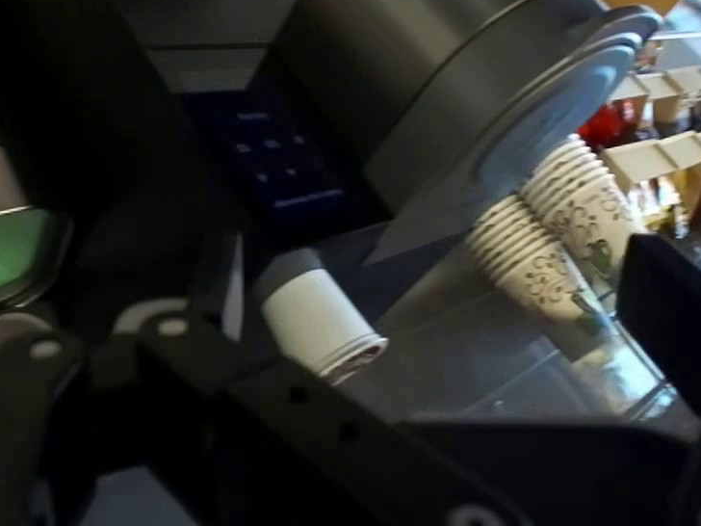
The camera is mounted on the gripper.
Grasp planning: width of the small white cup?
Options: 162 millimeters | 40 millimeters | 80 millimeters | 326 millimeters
40 millimeters
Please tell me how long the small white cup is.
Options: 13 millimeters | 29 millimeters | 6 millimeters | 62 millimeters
62 millimeters
